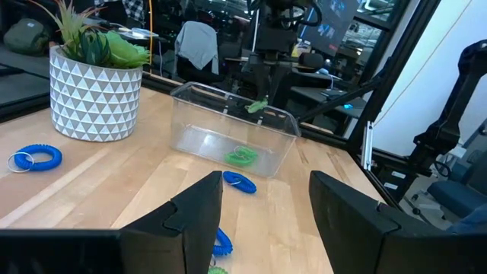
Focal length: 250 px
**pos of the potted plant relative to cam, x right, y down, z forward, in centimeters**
[-21.9, -11.5, 36.0]

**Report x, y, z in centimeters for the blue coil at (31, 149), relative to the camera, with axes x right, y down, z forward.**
[-29.1, 1.3, 33.2]

